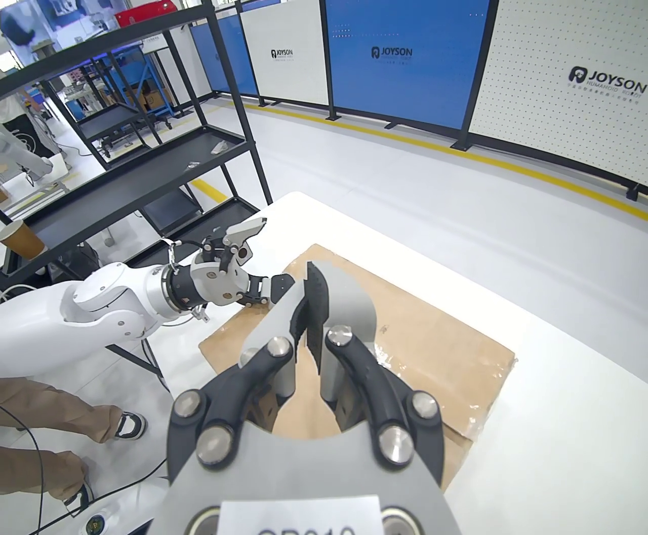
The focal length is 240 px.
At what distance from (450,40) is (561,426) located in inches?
92.10

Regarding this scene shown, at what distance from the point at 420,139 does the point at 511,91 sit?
2.491 ft

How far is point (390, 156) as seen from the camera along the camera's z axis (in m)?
2.060

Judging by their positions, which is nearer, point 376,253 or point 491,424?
point 491,424

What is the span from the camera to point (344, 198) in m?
1.759

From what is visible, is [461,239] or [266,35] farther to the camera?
[266,35]

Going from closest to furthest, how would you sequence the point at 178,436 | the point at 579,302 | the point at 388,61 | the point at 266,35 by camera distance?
1. the point at 178,436
2. the point at 579,302
3. the point at 388,61
4. the point at 266,35

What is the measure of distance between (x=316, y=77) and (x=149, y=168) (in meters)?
2.598

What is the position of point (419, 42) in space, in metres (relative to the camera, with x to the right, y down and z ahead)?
(0.783, -1.769, 1.726)

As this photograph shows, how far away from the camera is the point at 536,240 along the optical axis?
4.338ft

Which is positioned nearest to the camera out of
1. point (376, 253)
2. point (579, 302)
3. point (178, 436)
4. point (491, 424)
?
point (178, 436)

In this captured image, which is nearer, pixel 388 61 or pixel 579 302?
pixel 579 302

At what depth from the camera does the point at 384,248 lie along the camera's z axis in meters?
0.600

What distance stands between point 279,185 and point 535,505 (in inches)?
80.59

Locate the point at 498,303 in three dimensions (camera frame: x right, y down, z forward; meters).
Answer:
(0.356, 0.061, 0.473)

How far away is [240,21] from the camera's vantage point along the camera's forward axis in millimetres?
2728

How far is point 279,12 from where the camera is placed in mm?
2353

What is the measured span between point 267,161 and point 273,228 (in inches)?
72.29

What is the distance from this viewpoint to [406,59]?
1872 millimetres

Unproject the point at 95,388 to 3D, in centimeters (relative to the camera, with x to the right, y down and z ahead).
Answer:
(-101.4, 52.3, 108.8)

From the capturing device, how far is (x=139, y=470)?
0.872 metres

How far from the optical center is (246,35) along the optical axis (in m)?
2.810

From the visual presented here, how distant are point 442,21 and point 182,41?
350.1 centimetres
